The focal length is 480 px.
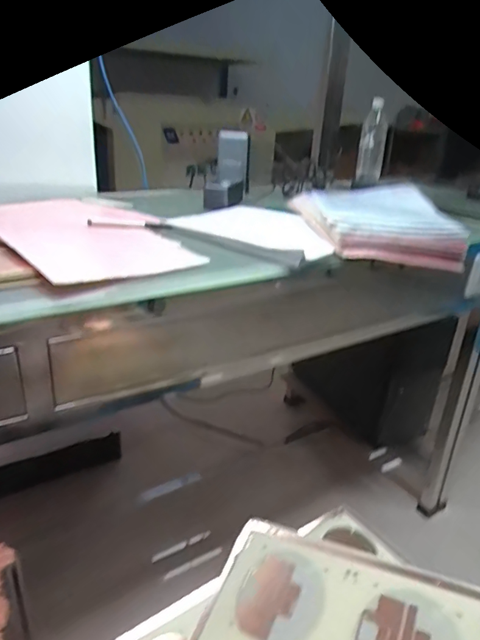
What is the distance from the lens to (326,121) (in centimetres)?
125.9

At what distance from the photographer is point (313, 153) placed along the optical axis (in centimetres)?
128.1

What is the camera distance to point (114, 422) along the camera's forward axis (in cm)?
125.7

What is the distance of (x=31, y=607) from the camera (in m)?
0.957

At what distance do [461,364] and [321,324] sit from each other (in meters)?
0.466

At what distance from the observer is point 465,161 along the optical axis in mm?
1461

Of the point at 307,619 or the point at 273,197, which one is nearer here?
the point at 307,619

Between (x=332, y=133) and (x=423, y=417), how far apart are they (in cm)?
78.7

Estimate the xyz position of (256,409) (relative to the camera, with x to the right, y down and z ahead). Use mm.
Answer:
(52, 291, 1563)

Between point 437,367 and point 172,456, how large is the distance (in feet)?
2.677

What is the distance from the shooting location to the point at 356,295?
748 millimetres

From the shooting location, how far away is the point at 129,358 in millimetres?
615

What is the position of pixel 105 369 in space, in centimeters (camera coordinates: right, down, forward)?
(-16.5, 6.0, 59.2)

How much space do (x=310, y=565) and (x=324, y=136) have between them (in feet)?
3.766

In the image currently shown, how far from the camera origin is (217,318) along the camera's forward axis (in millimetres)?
669

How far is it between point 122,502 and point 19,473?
11.39 inches

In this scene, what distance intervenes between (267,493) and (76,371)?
2.672ft

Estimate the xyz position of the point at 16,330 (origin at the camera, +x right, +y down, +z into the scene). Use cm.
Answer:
(-22.5, 1.0, 48.5)

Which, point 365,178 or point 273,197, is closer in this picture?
point 273,197

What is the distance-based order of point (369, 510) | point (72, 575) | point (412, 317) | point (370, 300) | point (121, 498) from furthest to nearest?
point (369, 510) → point (121, 498) → point (72, 575) → point (412, 317) → point (370, 300)

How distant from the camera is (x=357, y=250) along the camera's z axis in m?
0.710

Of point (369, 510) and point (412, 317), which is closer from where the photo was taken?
point (412, 317)

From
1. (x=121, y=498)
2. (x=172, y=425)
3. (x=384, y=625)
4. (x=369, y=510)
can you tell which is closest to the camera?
(x=384, y=625)
